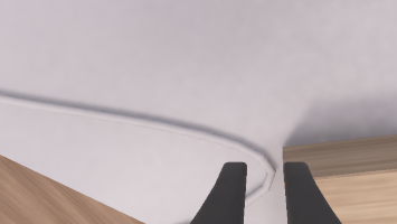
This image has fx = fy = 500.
the block at (380, 204) camera distance (meters)	0.198
Tool tip up/down in camera frame to the block at (380, 204)	down
end effector lateral offset to the block at (380, 204) (meters)	0.046 right
